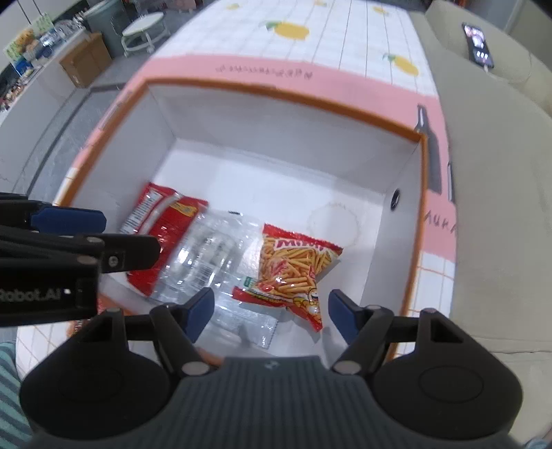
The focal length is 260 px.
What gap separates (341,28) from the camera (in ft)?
1.398

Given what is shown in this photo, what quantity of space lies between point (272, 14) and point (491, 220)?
63.0cm

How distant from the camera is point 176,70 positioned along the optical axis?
390 millimetres

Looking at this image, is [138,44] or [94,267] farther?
[138,44]

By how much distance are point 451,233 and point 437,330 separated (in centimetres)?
26.4

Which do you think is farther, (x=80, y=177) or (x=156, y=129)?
(x=156, y=129)

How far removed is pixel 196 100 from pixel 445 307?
36.1 centimetres

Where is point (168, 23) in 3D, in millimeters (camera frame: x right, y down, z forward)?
(-710, -1427, 1221)

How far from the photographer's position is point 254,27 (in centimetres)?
43.6

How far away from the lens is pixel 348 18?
45.1 cm

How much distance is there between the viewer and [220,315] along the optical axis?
0.787ft

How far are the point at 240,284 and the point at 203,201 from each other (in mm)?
106

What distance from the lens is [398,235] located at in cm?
19.9

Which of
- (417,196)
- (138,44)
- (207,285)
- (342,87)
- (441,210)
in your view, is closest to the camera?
(417,196)

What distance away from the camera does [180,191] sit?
0.984 ft

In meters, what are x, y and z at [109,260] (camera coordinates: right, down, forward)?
(-0.073, 0.012, 0.099)

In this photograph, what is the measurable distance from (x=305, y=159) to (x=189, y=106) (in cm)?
14.2

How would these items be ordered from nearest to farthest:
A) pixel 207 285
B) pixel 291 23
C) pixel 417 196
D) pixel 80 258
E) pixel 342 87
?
pixel 80 258, pixel 417 196, pixel 207 285, pixel 342 87, pixel 291 23

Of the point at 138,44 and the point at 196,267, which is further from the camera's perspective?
the point at 138,44

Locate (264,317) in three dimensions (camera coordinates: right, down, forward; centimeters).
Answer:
(-0.8, 8.2, 24.1)

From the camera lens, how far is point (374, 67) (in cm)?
37.2

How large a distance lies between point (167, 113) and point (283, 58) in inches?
9.63

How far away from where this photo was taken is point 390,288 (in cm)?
18.0
